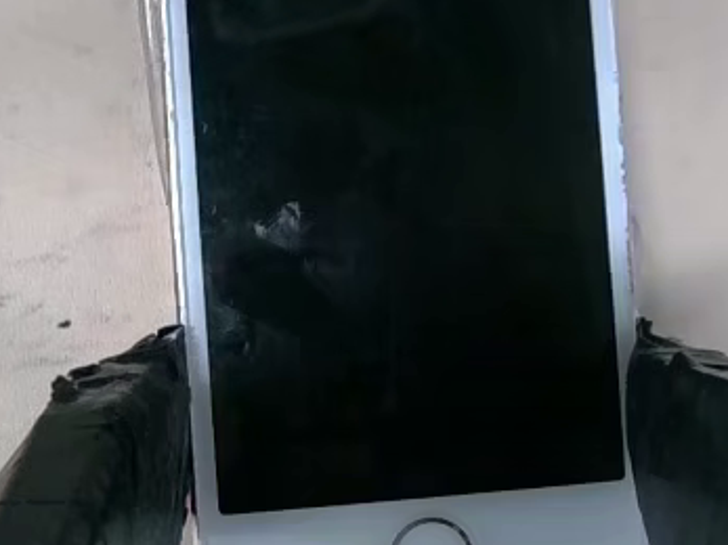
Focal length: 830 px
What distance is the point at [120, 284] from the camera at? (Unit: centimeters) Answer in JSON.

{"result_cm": 10.9}

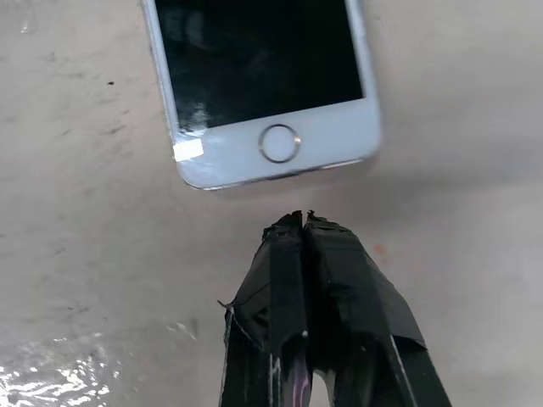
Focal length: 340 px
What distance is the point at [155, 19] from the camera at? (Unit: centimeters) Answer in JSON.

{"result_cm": 8.9}

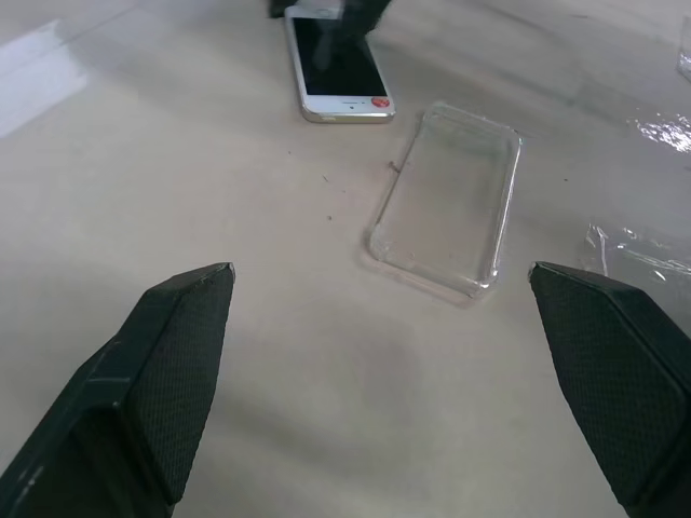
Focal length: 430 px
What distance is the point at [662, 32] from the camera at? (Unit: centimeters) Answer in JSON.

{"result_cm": 37.4}

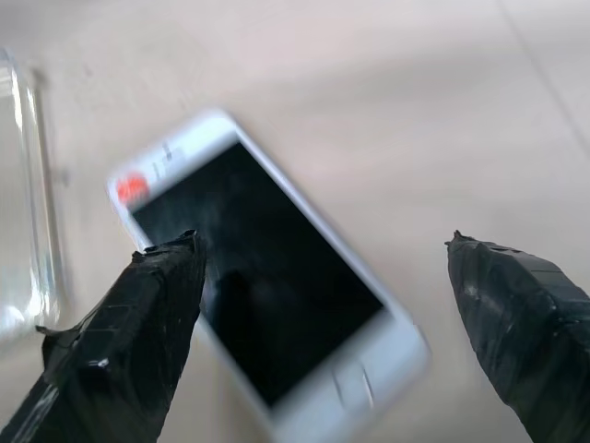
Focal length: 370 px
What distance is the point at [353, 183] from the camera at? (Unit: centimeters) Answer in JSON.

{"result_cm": 12.8}

